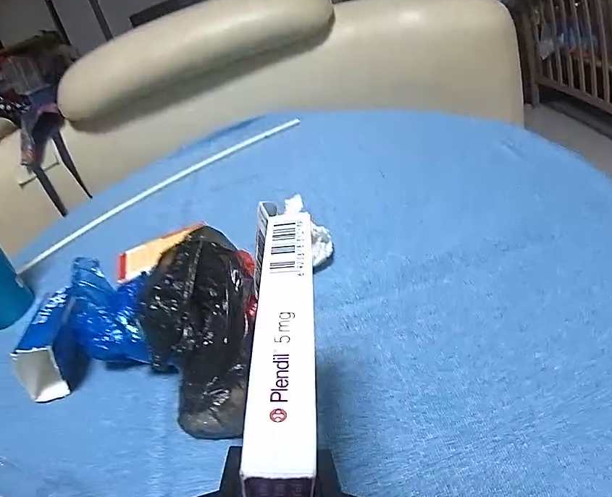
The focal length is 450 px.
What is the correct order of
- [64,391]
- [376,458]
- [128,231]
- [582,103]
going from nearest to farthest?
[376,458] < [64,391] < [128,231] < [582,103]

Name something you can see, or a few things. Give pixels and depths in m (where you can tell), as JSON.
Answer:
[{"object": "white tissue", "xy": [318, 241]}, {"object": "white Plendil medicine box", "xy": [282, 353], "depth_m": 0.116}]

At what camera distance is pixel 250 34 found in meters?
0.69

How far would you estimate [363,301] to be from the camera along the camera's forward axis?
308 mm

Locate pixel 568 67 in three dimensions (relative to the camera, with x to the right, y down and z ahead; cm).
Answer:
(134.5, -100.5, 189.0)

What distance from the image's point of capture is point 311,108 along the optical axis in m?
0.79

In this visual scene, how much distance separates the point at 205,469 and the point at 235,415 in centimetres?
3.8

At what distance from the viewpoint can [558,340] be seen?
0.768ft

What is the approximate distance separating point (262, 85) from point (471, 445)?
27.61 inches

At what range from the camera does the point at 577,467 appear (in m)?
0.17

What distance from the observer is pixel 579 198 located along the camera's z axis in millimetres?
355

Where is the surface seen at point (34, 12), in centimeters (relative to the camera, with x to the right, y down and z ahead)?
(-270.7, -267.8, 358.8)

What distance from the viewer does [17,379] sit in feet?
1.11

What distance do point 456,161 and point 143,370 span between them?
0.38m

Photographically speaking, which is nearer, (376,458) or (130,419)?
(376,458)

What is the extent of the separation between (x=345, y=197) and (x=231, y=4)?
478 mm

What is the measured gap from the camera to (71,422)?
27.4 cm

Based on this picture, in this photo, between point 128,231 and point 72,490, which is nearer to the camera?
point 72,490
